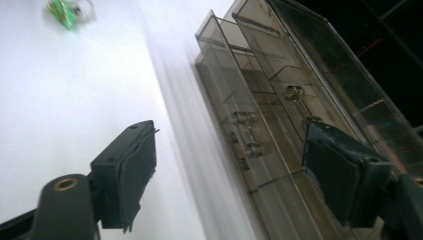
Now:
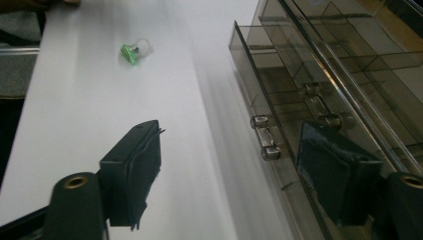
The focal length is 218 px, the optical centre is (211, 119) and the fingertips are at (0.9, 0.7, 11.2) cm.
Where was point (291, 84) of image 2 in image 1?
[259, 86]
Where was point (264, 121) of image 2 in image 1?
[246, 118]
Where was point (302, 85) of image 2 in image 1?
[288, 87]
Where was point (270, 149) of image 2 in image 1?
[255, 147]
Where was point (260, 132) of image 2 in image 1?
[242, 129]
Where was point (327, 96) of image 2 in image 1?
[309, 100]
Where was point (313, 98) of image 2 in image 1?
[297, 100]
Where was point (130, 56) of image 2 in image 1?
[66, 16]
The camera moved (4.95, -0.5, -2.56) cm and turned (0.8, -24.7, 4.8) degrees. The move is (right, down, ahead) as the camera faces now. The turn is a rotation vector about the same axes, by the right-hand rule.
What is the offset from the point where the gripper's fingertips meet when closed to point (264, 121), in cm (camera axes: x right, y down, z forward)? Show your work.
Match in image 1: (246, 118)
Lens distortion: small
Corrected for the turn = (246, 118) rotated by (-0.8, 24.7, -4.8) degrees = (357, 113)
Disparity in x = 357 − 264 = 93 px
Pixels from centre = 357 − 211 = 146 px
Depth = (focal length × move right − pixels from centre × move ahead) / disparity = (218 × 4.95 − 146 × (-2.56)) / 93 = (1079.1 − (-373.76)) / 93 = 1452.86 / 93 = 15.6 cm
Right of the camera = (x − centre x) × depth / focal length = (264 − 211) × 15.6 / 218 = 3.8 cm
Down from the camera = (y − centre y) × depth / focal length = (121 − 119) × 15.6 / 218 = 0.1 cm
From the fingertips = (right, down, depth) − fingertips = (3.8, 0.1, 15.6) − (0.9, 0.7, 11.2) = (2.9, -0.6, 4.4) cm
Between the fingers? no
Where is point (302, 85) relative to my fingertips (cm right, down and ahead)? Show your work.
Match in image 1: (288, 87)
Lens distortion: small
Corrected for the turn = (288, 87) rotated by (-0.8, 24.7, -4.8) degrees = (418, 68)
Disparity in x = 418 − 302 = 116 px
Pixels from centre = 418 − 211 = 207 px
Depth = (focal length × move right − pixels from centre × move ahead) / disparity = (218 × 4.95 − 207 × (-2.56)) / 116 = (1079.1 − (-529.92)) / 116 = 1609.02 / 116 = 13.9 cm
Right of the camera = (x − centre x) × depth / focal length = (302 − 211) × 13.9 / 218 = 5.8 cm
Down from the camera = (y − centre y) × depth / focal length = (85 − 119) × 13.9 / 218 = -2.2 cm
From the fingertips = (right, down, depth) − fingertips = (5.8, -2.2, 13.9) − (0.9, 0.7, 11.2) = (4.9, -2.9, 2.7) cm
Between the fingers? no
